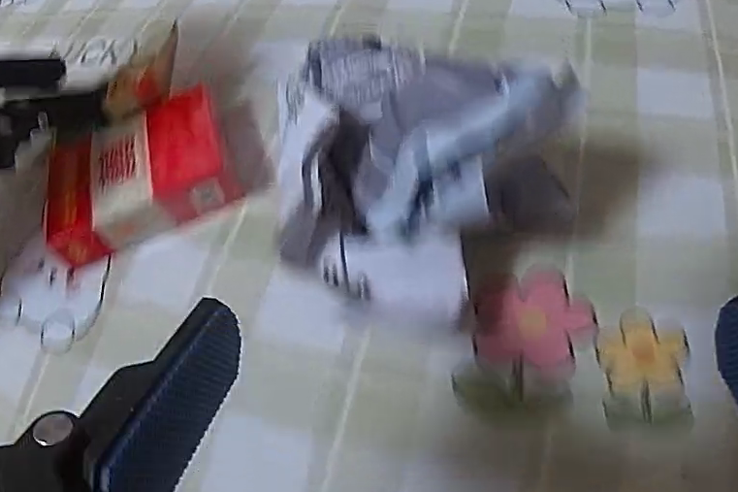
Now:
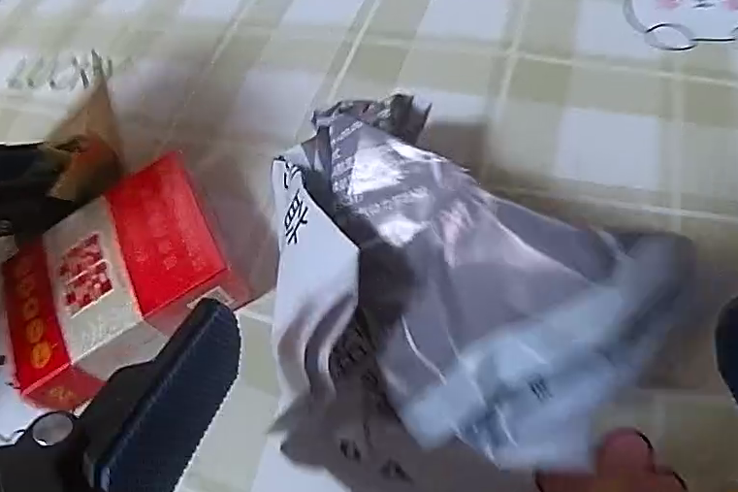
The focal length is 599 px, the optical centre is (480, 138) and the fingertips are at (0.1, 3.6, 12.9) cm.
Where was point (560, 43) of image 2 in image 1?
[496, 12]
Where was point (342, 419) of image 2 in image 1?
[325, 246]
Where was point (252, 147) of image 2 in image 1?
[257, 93]
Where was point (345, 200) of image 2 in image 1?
[331, 93]
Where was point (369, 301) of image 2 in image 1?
[347, 159]
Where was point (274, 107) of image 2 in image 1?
[274, 65]
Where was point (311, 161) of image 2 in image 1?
[307, 76]
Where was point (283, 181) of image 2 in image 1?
[286, 89]
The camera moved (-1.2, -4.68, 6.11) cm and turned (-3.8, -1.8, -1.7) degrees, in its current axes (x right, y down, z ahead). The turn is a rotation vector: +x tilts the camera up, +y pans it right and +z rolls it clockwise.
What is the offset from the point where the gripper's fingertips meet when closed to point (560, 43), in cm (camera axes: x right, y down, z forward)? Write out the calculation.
In image 1: (496, 12)
Lens distortion: small
Corrected for the turn = (496, 12) rotated by (3.8, 1.8, 1.7) degrees = (520, -30)
Shift in y = -30 - 43 = -73 px
Pixels from centre = -30 - 138 = -168 px
Depth = (focal length * move down - pixels from centre * move ahead) / shift = (599 * (-4.68) - (-168) * 6.11) / (-73) = (-2803.32 - (-1026.48)) / (-73) = -1776.84 / (-73) = 24.3 cm
Right of the camera = (x - centre x) * depth / focal length = (560 - 480) * 24.3 / 599 = 3.2 cm
Down from the camera = (y - centre y) * depth / focal length = (43 - 138) * 24.3 / 599 = -3.9 cm
From the fingertips = (right, down, depth) - fingertips = (3.2, -3.9, 24.3) - (0.1, 3.6, 12.9) = (3.1, -7.5, 11.4) cm
Is that point where the fingertips would close? no
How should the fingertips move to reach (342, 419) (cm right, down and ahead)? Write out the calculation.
In image 1: (325, 246)
Lens distortion: too large to triangulate
Depth by eye ≈ 11.8 cm
Right of the camera ≈ -3.0 cm
Down from the camera ≈ 6.1 cm
From the fingertips = (right, down, depth) - fingertips = (-3.0, 6.1, 11.8) - (0.1, 3.6, 12.9) = (-3.1, 2.5, -1.1) cm
Is that point where the fingertips would close? no
